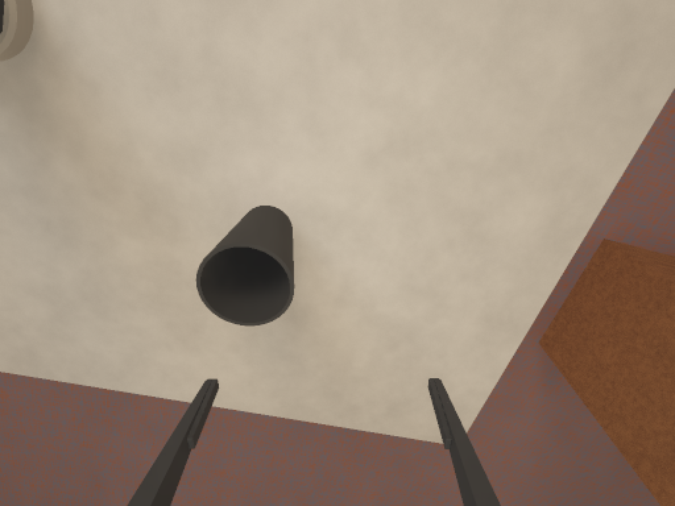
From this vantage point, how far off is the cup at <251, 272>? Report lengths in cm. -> 34
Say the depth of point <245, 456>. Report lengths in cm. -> 189
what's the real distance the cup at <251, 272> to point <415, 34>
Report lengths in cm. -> 24
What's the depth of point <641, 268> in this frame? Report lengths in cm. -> 121
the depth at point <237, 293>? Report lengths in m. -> 0.31
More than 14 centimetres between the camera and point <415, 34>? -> Yes
